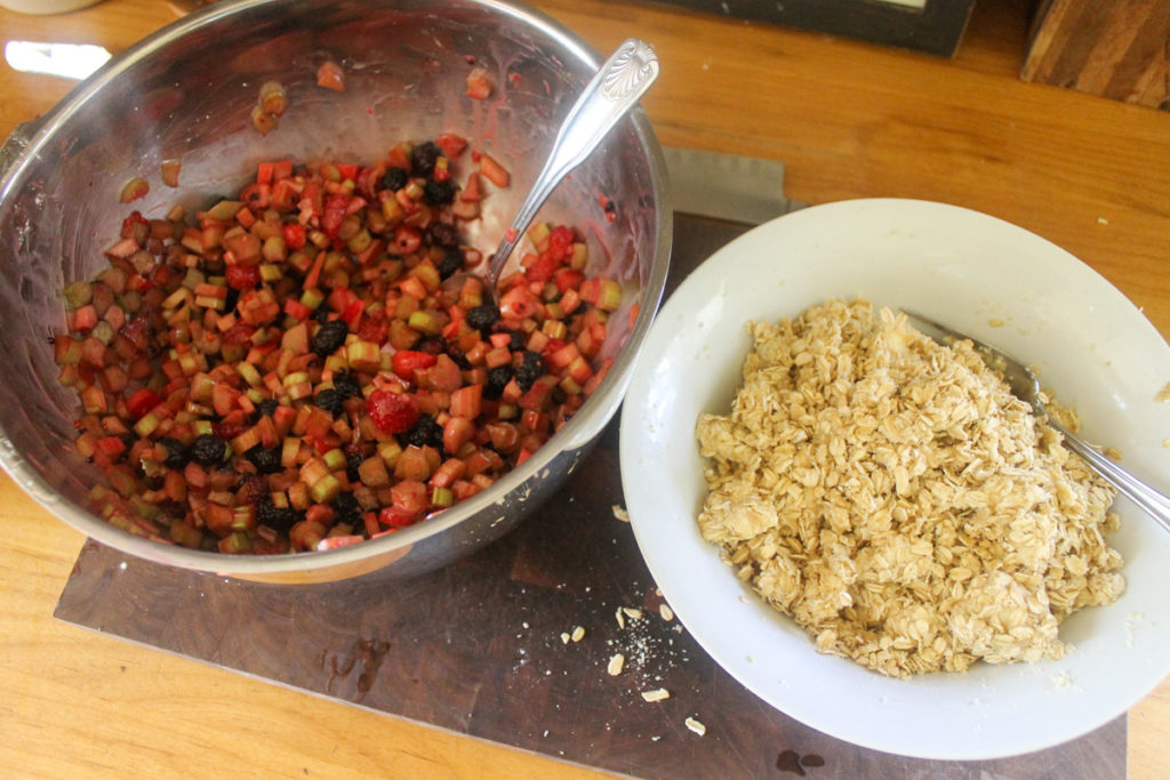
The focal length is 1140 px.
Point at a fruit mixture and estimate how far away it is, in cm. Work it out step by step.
Position in the image: (321, 355)
Edge pixels: (78, 421), (620, 290)
Size in pixels = √((620 − 78)² + (421 − 290)²) = 558 px
True size ≈ 26.2 cm
Depth = focal length × true size / size in pixels = 1140 × 26.2 / 558 = 53.5 cm
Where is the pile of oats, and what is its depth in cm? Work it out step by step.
Position in the image: (900, 497)
Edge pixels: (736, 395), (1108, 602)
Size in pixels = √((1108 − 736)² + (602 − 395)²) = 426 px
True size ≈ 17.2 cm
Depth = focal length × true size / size in pixels = 1140 × 17.2 / 426 = 46.0 cm
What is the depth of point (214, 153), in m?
0.561
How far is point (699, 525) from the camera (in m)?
0.471
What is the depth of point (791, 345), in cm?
50.5
